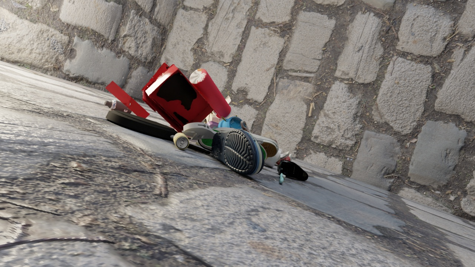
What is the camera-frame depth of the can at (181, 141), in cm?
93.6
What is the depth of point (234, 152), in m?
0.856
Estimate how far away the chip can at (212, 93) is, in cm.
124.4
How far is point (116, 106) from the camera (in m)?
1.371
